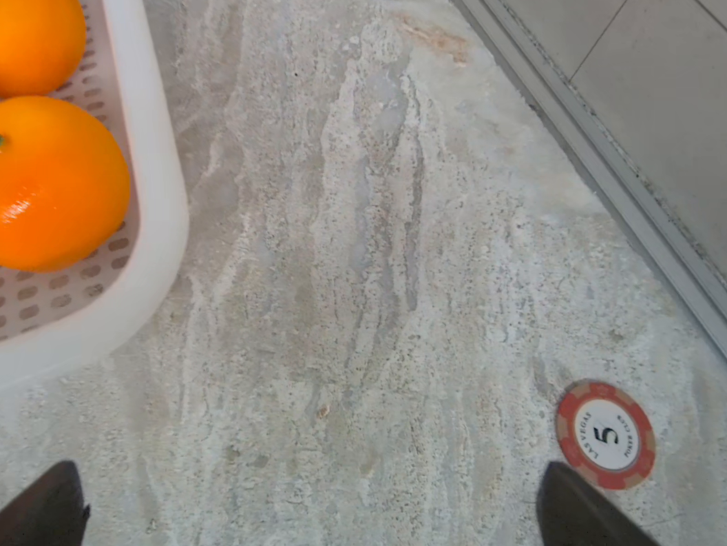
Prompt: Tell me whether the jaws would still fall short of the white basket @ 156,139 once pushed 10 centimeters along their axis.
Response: No

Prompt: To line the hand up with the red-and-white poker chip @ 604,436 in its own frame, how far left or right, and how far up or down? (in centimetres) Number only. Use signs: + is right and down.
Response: 13.1, 8.3

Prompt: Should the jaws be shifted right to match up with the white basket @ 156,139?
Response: No

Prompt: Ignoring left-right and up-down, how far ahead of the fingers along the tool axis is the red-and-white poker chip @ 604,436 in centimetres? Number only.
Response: 8.1

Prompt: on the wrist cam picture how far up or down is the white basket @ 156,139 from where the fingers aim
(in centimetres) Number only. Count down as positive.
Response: -4.3

